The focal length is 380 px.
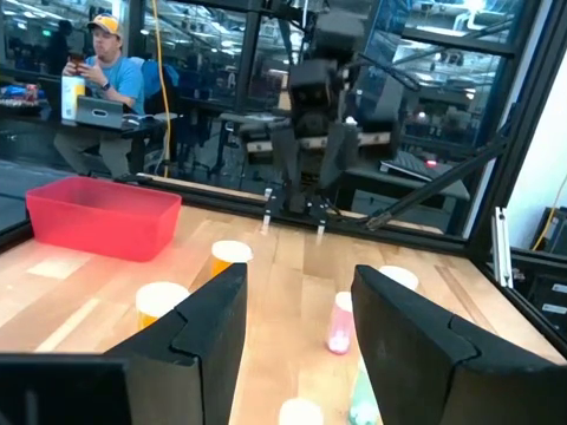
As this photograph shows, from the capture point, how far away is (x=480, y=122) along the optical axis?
3.340m

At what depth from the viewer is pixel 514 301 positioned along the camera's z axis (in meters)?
0.616

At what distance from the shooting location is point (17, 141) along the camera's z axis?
125.40 inches

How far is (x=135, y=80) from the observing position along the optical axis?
2.309 meters

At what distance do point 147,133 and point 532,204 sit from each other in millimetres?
2858

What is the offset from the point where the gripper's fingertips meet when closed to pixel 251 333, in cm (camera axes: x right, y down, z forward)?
(-4.1, 11.1, 30.0)

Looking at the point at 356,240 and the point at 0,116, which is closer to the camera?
the point at 356,240

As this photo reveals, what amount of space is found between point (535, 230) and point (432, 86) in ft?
4.625

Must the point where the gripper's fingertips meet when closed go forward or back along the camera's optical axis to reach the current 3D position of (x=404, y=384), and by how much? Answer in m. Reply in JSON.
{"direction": "back", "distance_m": 0.037}

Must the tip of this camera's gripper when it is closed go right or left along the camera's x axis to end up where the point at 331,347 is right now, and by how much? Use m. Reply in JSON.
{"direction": "right", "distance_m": 0.045}

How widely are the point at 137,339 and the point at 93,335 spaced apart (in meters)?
0.348

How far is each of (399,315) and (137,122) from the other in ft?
7.887

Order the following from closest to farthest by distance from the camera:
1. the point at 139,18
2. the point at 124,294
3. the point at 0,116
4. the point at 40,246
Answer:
the point at 124,294 < the point at 40,246 < the point at 0,116 < the point at 139,18

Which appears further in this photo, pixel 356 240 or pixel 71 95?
pixel 71 95

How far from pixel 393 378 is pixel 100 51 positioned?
8.436 ft

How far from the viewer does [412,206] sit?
0.789 meters

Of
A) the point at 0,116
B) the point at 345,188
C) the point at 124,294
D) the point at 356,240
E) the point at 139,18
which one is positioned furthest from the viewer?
the point at 139,18

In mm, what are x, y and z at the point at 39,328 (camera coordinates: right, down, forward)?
(-233, 111, 350)

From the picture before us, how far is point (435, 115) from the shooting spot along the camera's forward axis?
3.304 m

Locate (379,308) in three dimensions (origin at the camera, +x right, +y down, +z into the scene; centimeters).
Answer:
(2.1, 2.1, 8.3)

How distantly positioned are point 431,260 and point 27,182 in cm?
332.1

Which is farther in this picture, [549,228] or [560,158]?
[549,228]

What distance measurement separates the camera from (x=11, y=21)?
293.2cm

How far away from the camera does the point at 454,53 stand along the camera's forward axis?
319.3 centimetres

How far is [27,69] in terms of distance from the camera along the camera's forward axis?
3.027 meters

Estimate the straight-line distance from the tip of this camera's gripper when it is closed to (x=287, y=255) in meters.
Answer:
0.526

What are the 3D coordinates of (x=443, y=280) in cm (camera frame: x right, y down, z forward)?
(26.9, 11.5, 65.4)
